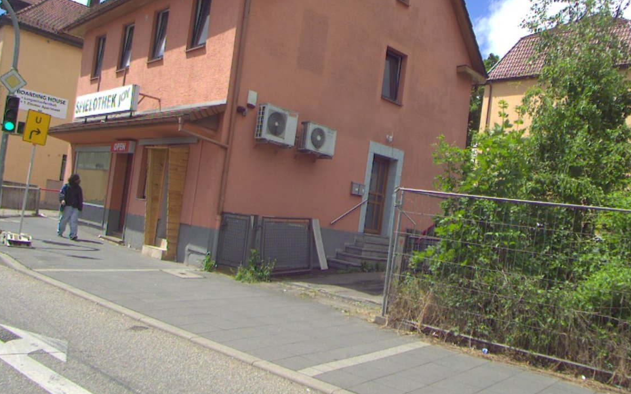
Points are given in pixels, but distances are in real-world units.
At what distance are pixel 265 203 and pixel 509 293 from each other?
6.74 metres

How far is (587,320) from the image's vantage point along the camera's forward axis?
6.21 m

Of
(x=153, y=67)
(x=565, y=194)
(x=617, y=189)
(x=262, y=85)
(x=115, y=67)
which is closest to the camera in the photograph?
(x=617, y=189)

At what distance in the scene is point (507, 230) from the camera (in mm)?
7518

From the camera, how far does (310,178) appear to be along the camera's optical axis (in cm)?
1332

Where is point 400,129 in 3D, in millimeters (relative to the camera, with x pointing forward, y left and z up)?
(15337, -2380, 1831)

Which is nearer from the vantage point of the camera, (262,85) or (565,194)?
(565,194)

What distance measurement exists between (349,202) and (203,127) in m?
4.34

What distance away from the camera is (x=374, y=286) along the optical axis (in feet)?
38.0

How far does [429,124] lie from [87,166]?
10.7 metres

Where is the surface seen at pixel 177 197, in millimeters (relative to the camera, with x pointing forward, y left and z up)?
(12561, 3089, -23)

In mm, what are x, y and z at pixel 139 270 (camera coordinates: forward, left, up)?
(10697, 3355, -1364)

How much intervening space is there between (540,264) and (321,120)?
6.77 metres

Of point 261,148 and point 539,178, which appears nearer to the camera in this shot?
point 539,178

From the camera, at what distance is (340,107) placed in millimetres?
13853

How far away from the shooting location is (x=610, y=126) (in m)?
8.70

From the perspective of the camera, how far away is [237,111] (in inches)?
468

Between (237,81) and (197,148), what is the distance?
178 centimetres

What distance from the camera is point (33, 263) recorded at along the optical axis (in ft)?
31.9

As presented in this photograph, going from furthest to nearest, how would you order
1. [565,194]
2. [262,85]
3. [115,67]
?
[115,67], [262,85], [565,194]

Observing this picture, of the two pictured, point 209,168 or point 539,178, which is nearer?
point 539,178

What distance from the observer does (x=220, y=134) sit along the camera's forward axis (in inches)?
463

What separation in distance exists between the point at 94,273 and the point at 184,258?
273 centimetres
